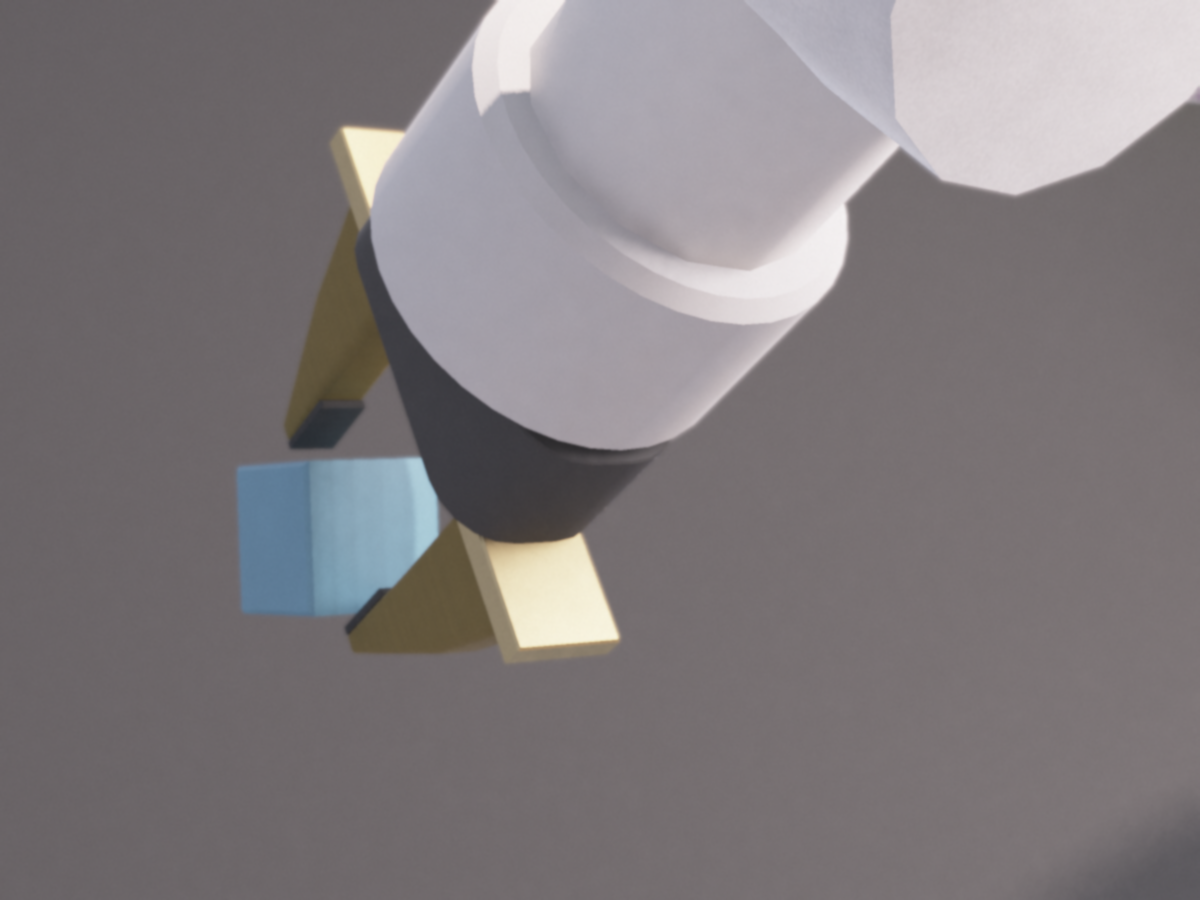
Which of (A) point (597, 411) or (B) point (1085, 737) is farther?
(B) point (1085, 737)

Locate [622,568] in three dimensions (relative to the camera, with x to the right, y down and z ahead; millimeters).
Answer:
(8, 41, 733)

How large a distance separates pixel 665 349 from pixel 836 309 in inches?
20.10

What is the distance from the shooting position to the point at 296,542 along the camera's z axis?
17.14 inches

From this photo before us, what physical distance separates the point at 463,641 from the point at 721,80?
0.443ft

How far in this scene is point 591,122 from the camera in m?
0.331

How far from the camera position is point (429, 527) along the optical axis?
0.449 metres

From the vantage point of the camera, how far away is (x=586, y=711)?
683 millimetres

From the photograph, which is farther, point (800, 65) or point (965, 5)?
point (800, 65)

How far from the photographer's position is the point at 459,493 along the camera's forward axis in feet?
1.255

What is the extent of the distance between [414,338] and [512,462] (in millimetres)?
35

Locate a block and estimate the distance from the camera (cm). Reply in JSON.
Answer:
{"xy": [329, 532], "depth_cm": 43.5}

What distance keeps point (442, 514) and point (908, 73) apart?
0.488 metres

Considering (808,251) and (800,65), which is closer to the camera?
(800,65)

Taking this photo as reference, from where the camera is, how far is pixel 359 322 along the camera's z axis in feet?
1.414

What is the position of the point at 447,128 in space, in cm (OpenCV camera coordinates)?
(-2.5, -5.3, 34.8)

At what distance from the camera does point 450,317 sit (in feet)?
1.161

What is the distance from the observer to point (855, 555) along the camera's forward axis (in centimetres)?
74.3
